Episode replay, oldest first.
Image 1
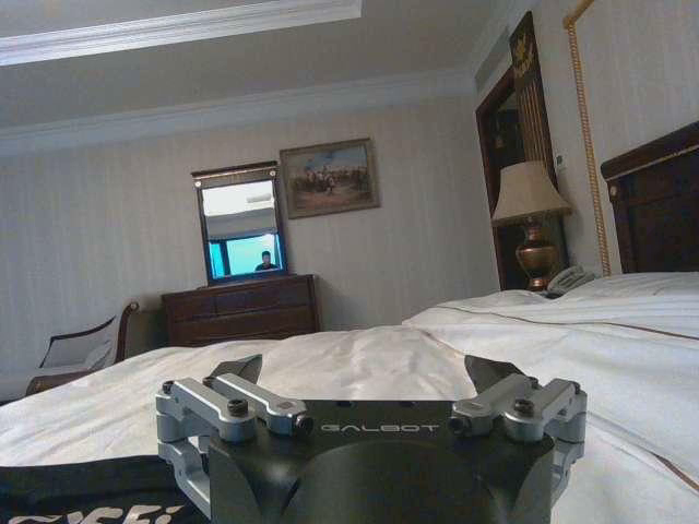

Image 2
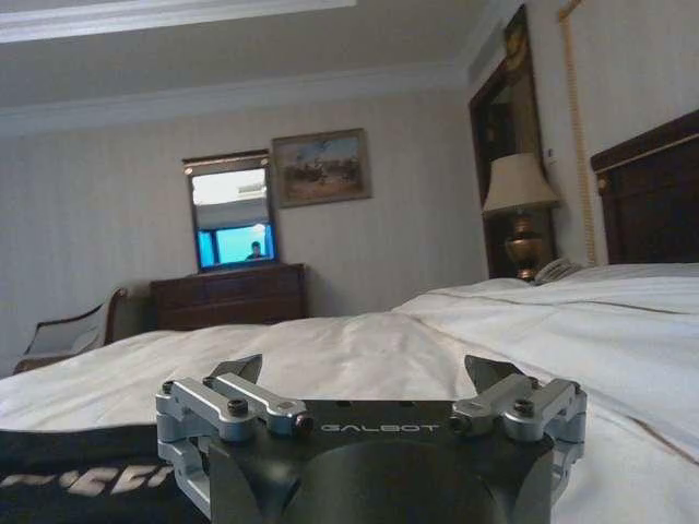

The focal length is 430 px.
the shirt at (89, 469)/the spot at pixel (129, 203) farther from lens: spot at pixel (129, 203)
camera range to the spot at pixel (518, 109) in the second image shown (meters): 2.75
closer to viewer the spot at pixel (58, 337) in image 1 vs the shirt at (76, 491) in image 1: shirt at (76, 491) in image 1
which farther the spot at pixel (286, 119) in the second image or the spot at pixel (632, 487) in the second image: spot at pixel (286, 119) in the second image
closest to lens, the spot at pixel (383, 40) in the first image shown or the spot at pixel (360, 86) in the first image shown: spot at pixel (383, 40) in the first image shown
